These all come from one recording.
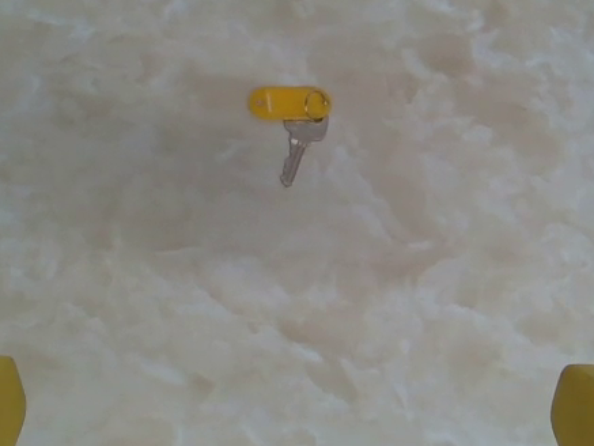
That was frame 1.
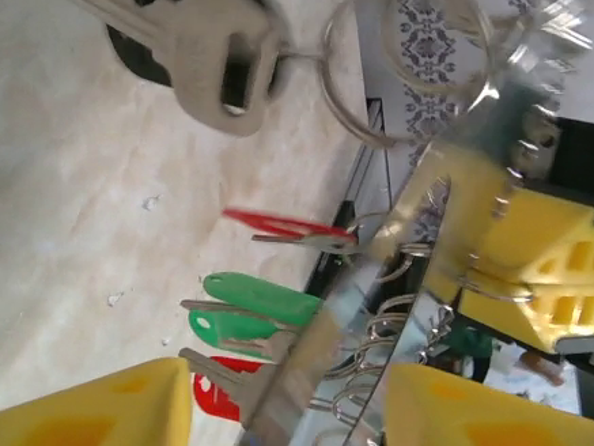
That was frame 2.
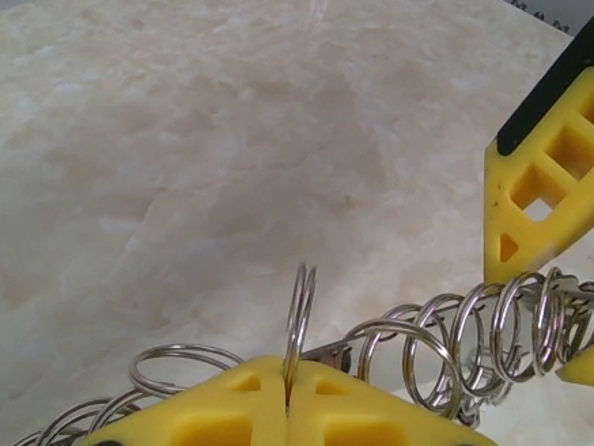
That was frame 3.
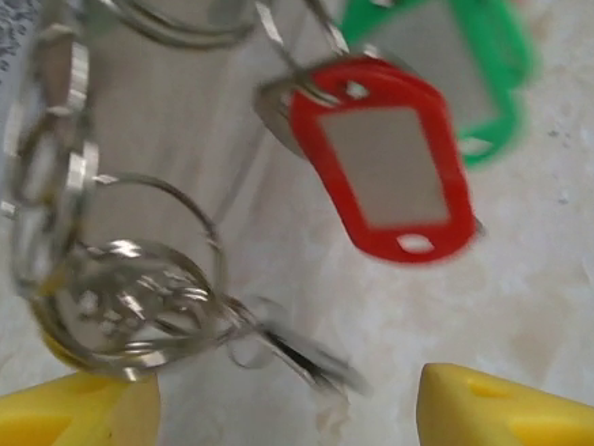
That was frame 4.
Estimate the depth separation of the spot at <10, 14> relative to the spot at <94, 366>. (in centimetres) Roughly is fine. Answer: About 58 centimeters.
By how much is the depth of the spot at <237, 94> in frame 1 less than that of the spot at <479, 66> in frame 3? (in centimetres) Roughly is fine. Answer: 20 centimeters.
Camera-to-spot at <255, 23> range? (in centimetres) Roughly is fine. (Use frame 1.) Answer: About 33 centimeters.
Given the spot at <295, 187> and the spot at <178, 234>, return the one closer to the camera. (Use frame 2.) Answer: The spot at <178, 234>.
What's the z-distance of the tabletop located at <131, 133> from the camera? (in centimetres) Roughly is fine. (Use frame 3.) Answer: About 39 centimeters.
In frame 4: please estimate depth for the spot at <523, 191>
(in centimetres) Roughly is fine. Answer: About 32 centimeters.
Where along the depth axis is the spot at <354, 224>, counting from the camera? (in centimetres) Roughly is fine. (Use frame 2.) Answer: About 66 centimeters.
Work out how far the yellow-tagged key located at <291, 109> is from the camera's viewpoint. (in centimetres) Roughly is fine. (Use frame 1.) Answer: About 31 centimeters.
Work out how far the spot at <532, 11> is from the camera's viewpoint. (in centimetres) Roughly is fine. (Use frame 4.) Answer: About 37 centimeters.
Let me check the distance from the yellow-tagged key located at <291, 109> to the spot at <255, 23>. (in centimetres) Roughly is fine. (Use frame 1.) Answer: About 7 centimeters.
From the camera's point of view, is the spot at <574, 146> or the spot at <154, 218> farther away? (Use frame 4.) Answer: The spot at <154, 218>.
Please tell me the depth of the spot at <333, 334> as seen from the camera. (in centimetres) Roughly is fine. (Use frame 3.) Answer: About 32 centimeters.
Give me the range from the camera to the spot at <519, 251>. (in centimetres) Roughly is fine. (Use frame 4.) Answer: About 31 centimeters.
